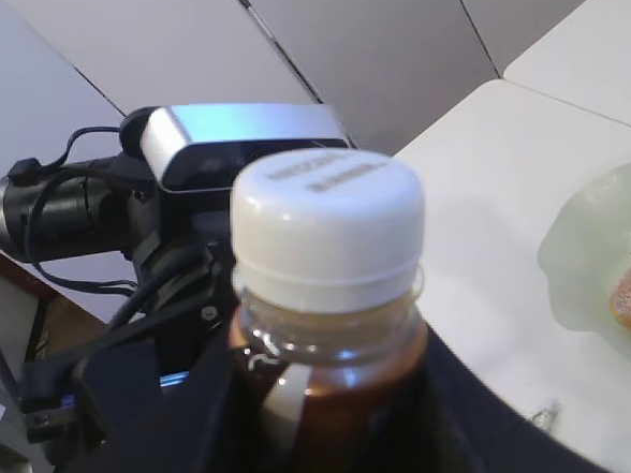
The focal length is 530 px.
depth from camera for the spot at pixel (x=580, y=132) 649 millimetres.
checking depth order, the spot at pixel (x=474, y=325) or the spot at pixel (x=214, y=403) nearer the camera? The spot at pixel (x=214, y=403).
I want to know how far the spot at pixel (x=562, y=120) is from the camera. 683 millimetres.
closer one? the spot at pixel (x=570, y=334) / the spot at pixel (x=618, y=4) The spot at pixel (x=570, y=334).
